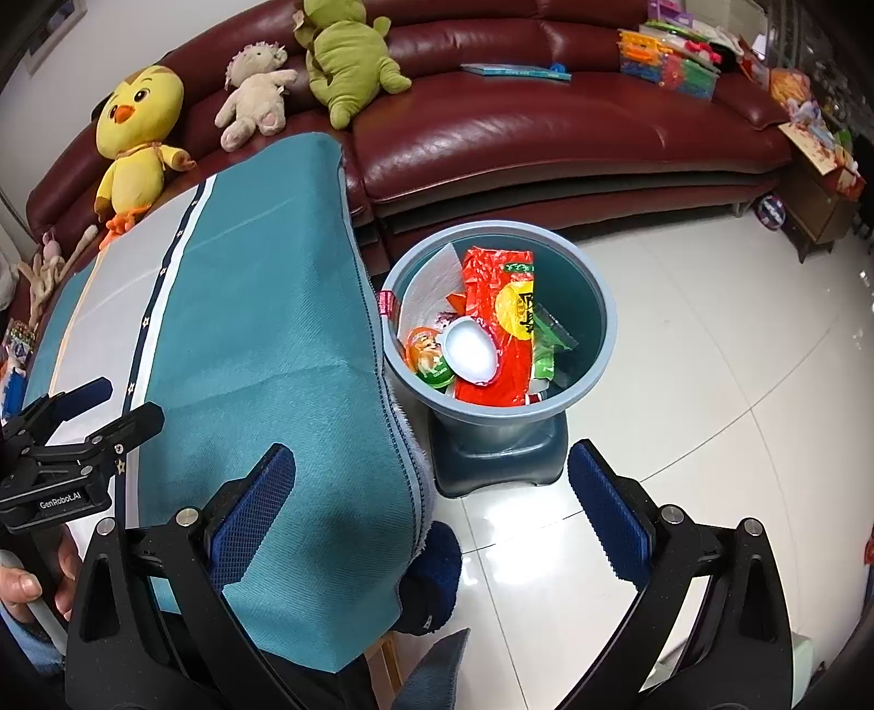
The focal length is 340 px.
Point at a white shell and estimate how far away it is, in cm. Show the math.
Position in the image: (468, 348)
Edges: (447, 326), (493, 377)
Apparent span = sqrt((493 - 447)^2 + (377 - 326)^2) = 69 px
Actual span: about 6.9 cm
Distance from the camera = focal length * actual span / apparent span = 340 * 6.9 / 69 = 34.0 cm
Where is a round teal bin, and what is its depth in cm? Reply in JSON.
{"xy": [480, 444], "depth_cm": 49.4}
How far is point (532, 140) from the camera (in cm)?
54.5
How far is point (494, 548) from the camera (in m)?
0.560
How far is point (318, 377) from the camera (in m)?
0.229
